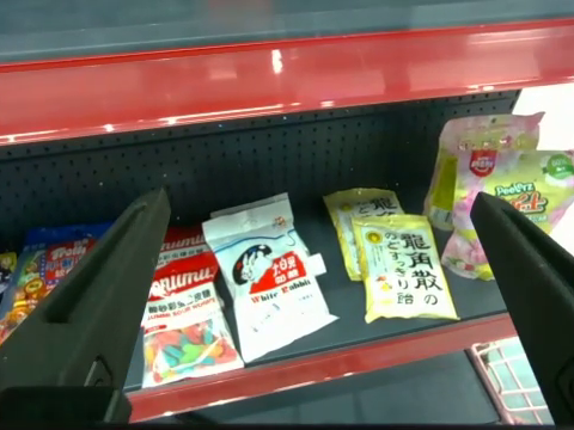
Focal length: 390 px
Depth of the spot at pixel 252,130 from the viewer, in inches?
24.0
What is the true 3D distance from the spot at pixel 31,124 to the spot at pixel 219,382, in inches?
15.7
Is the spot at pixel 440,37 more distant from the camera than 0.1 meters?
yes
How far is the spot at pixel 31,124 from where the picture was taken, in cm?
21.2
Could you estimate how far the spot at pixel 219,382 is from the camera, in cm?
50.6
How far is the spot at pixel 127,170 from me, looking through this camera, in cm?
60.7
